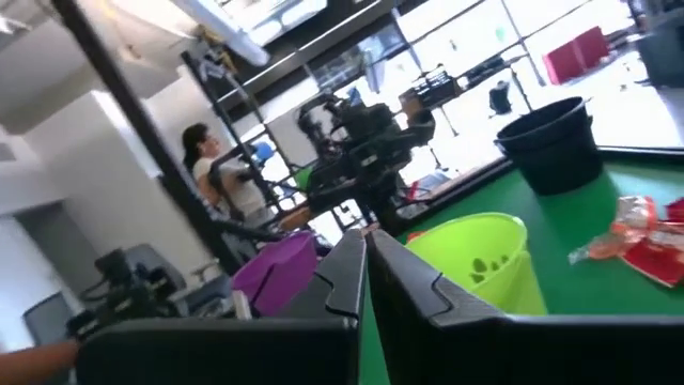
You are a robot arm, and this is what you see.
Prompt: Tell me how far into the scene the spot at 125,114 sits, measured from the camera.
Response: 0.72 m

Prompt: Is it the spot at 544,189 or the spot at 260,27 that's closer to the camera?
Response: the spot at 544,189

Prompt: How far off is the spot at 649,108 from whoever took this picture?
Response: 2.67 m

